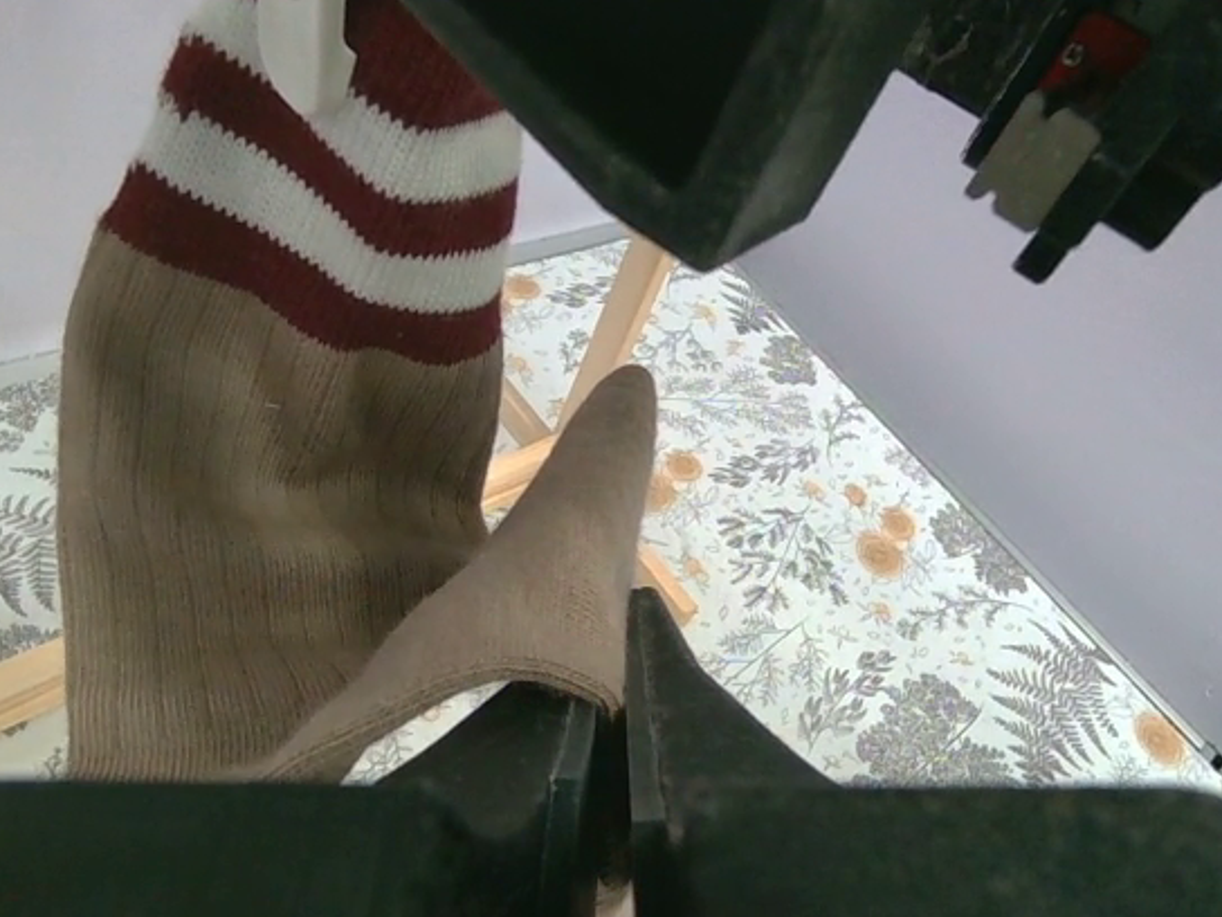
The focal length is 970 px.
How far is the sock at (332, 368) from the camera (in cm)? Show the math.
Physical size ≈ 6.8 cm
Edge pixels: (65, 344), (499, 384)
Size in pixels = √((499 - 65)² + (384 - 344)²) = 436 px
Distance = focal length · physical size / size in pixels = 970 · 6.8 / 436 = 15.1 cm
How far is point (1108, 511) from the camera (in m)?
0.772
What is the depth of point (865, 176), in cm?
83.5
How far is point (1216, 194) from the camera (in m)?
0.644
